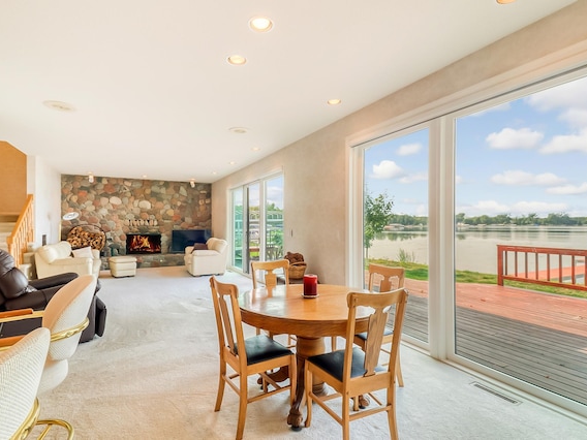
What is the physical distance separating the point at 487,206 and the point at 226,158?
5.02 meters

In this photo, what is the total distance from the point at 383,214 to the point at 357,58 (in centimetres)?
174

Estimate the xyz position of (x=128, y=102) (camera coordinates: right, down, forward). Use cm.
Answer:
(-185, -131, 348)

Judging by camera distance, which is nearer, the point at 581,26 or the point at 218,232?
the point at 581,26

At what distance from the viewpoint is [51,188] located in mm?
7218

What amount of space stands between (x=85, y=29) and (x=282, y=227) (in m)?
4.25

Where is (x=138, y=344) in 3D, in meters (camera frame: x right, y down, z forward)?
(-1.61, 1.29, 3.24)

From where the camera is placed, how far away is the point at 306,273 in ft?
15.9

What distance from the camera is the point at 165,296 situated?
5355 mm

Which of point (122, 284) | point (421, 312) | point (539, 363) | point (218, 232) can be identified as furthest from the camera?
point (218, 232)

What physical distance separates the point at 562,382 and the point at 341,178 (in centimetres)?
280

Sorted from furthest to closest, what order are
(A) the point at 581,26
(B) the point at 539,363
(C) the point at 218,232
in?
(C) the point at 218,232
(B) the point at 539,363
(A) the point at 581,26

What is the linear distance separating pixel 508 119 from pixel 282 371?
2581mm

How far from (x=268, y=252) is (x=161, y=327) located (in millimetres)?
3252

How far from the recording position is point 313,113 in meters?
3.96

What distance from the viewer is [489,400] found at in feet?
7.42

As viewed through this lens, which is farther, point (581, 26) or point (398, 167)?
point (398, 167)

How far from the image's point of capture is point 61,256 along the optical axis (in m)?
5.94

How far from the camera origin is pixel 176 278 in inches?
282

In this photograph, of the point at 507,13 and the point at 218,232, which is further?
the point at 218,232

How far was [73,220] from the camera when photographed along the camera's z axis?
27.9 feet

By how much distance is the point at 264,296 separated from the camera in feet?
7.83

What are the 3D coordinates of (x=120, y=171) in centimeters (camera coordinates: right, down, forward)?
(-450, -125, 808)
